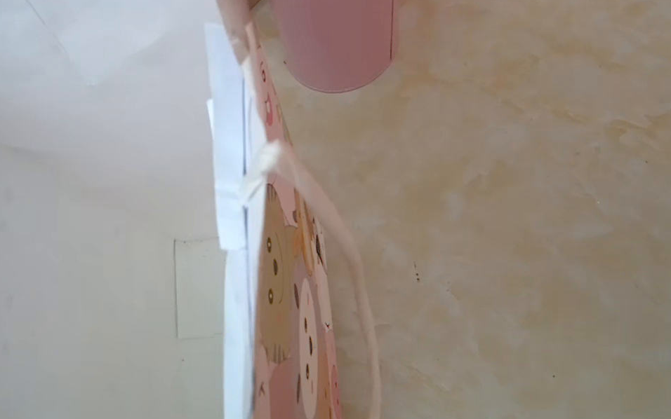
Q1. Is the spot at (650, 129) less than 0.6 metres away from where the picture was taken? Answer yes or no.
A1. yes

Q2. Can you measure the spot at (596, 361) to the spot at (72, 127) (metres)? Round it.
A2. approx. 0.34 metres

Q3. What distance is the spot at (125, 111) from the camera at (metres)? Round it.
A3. approx. 0.17 metres

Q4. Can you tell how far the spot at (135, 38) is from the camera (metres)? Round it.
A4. approx. 0.13 metres

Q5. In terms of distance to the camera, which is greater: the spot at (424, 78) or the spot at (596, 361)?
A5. the spot at (424, 78)

